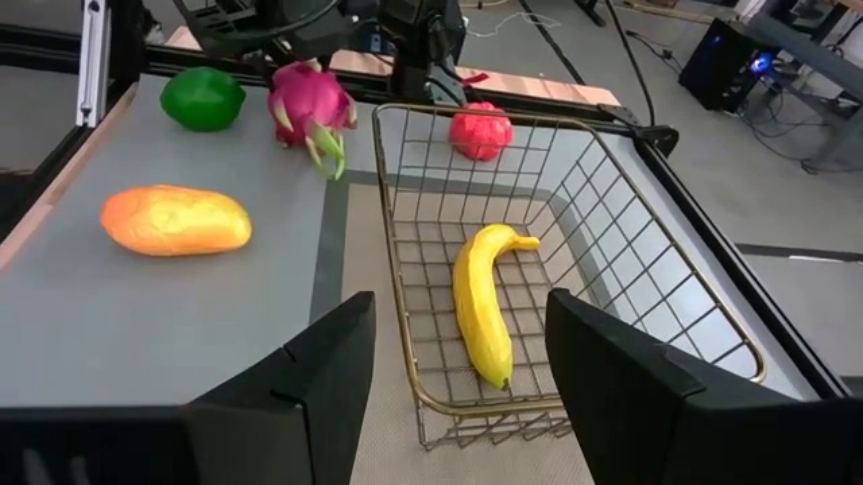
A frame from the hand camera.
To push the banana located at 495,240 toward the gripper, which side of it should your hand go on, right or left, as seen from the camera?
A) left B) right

B

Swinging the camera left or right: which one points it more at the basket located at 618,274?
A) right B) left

A

